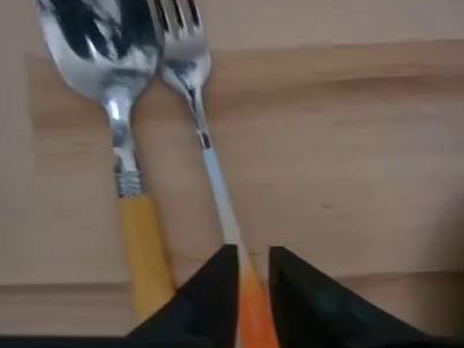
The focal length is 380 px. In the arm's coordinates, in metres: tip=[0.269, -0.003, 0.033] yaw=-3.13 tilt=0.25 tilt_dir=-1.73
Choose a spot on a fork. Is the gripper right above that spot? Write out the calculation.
Fork: at (216, 183)
Spot straight below the gripper: (245, 236)
Gap right in the image ~ -0.011 m
Gap up in the image ~ 0.021 m
Image right, in the arm's axes = (cos(yaw), sin(yaw)) = (cos(-3.13), sin(-3.13)) = (-1.000, -0.012)
Image up, in the arm's axes = (-sin(yaw), cos(yaw)) = (0.012, -1.000)
Move = gap right * image right + gap up * image up = -0.011 * (-1.000, -0.012) + 0.021 * (0.012, -1.000) = (0.011, -0.021) m
New position = tip + move = (0.269, -0.003) + (0.011, -0.021) = (0.280, -0.024) m
Length of the move = sqrt(0.011**2 + (-0.021)**2) = 0.024 m
Lined up (within 0.02 m)? 0.024 >= 0.02, so no
